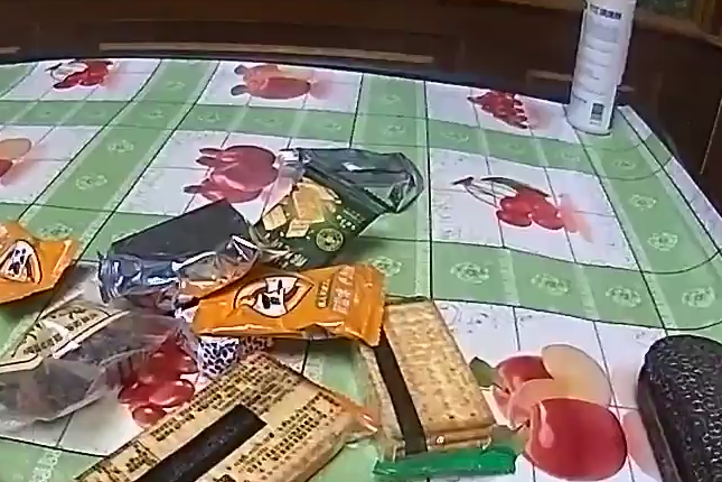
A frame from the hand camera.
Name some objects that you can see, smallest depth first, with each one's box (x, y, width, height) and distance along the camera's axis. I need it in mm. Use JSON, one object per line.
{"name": "cracker package", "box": [360, 300, 155, 178], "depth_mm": 271}
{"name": "orange snack package", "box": [193, 263, 192, 83], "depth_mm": 314}

